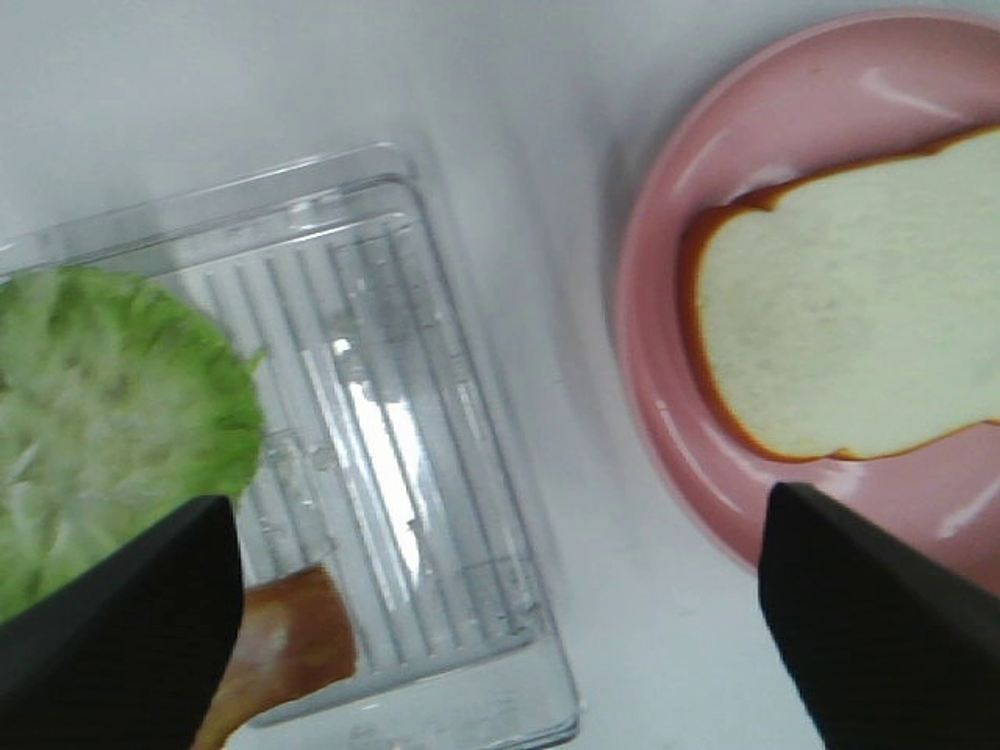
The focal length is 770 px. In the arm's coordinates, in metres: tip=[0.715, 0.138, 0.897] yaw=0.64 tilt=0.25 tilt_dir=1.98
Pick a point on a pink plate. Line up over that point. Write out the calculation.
Pink plate: at (869, 85)
Spot straight below the gripper: (460, 373)
Offset right in the picture ≈ 0.142 m
Offset up in the picture ≈ 0.106 m
Picture right, in the arm's axes = (cos(yaw), sin(yaw)) = (cos(0.64), sin(0.64)) = (0.802, 0.597)
Picture up, in the arm's axes = (-sin(yaw), cos(yaw)) = (-0.597, 0.802)
Move = offset right × picture right + offset up × picture up = 0.142 × (0.802, 0.597) + 0.106 × (-0.597, 0.802) = (0.051, 0.170) m
Goal = tip + move = (0.715, 0.138) + (0.051, 0.170) = (0.766, 0.308) m
Length of the move = √(0.051² + 0.170²) = 0.177 m
Lined up before the move (within 0.02 m)? 0.177 ≥ 0.02, so no
